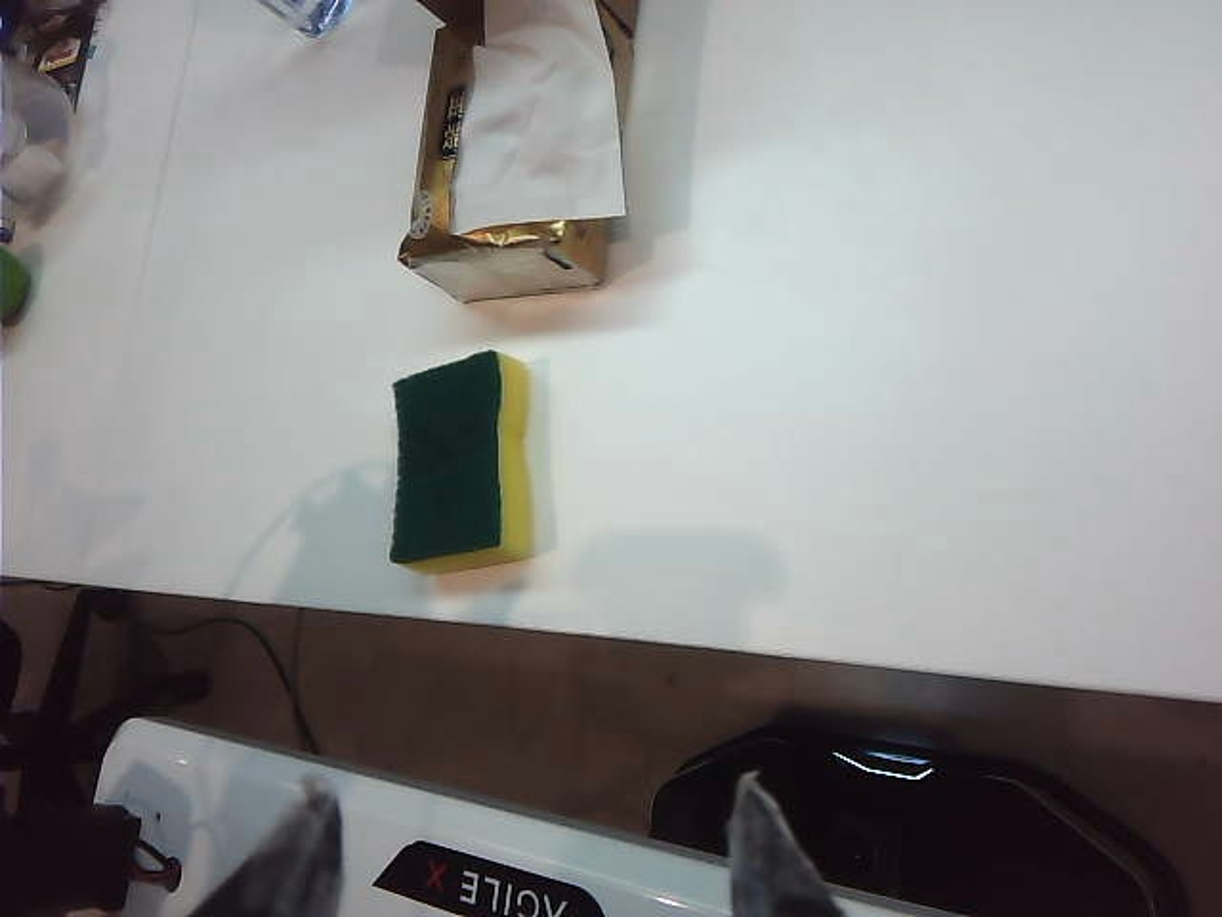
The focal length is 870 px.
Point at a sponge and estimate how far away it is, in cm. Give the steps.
Position in the image: (464, 482)
Edges: (461, 362), (461, 568)
Span in the image = 568 - 362 = 206 px
Actual span: about 10.6 cm
Depth = focal length * actual span / span in the image = 870 * 10.6 / 206 = 44.8 cm
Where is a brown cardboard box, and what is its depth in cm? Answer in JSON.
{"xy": [520, 258], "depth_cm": 42.6}
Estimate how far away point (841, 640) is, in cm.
34.6
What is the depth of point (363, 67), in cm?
59.9
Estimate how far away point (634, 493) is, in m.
0.412
